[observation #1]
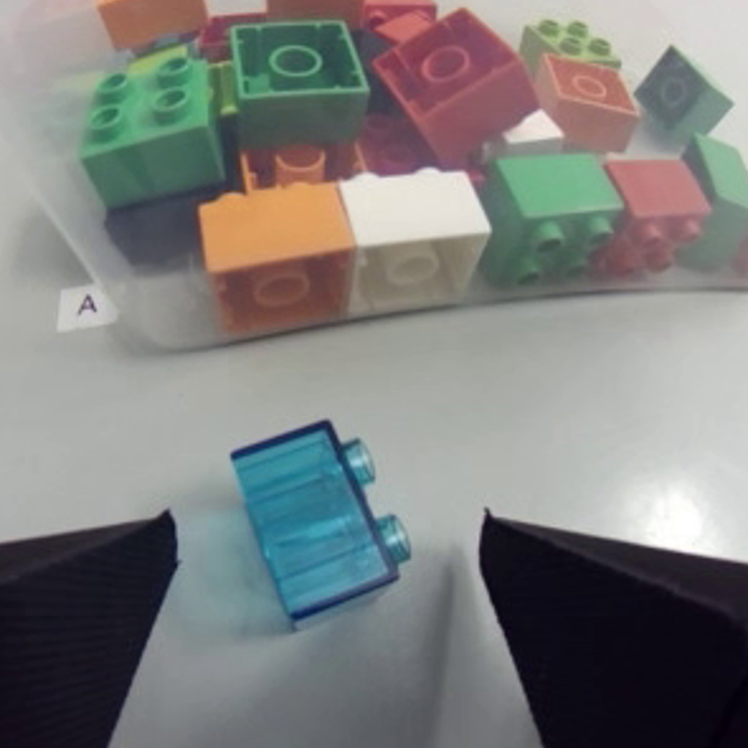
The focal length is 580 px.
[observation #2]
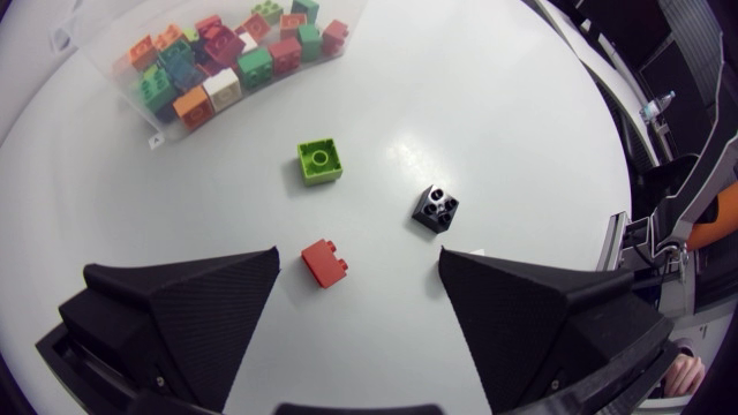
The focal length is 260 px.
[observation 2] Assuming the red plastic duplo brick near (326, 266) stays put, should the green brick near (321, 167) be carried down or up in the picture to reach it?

down

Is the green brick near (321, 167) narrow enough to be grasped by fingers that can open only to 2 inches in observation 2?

yes

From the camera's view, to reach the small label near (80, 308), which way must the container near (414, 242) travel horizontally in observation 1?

left

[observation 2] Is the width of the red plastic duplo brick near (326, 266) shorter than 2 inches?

yes

